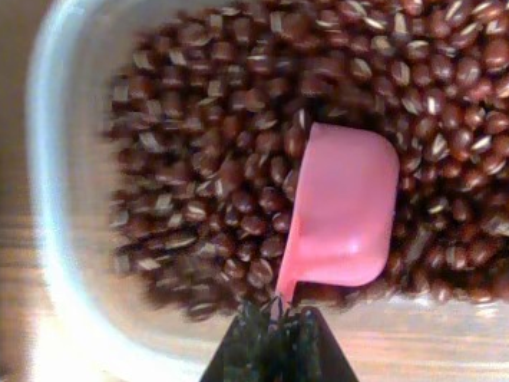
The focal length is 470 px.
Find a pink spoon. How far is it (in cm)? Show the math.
Pixel: (339, 239)
Edges: (294, 210), (390, 230)
Size in the image = sqrt((390 - 294)**2 + (230 - 210)**2) = 98 px
Actual size ~ 2.5 cm
Depth = focal length * actual size / size in the image = 470 * 2.5 / 98 = 12.0 cm
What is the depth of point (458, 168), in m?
0.123
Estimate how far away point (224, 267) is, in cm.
13.7
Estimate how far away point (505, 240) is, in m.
0.123
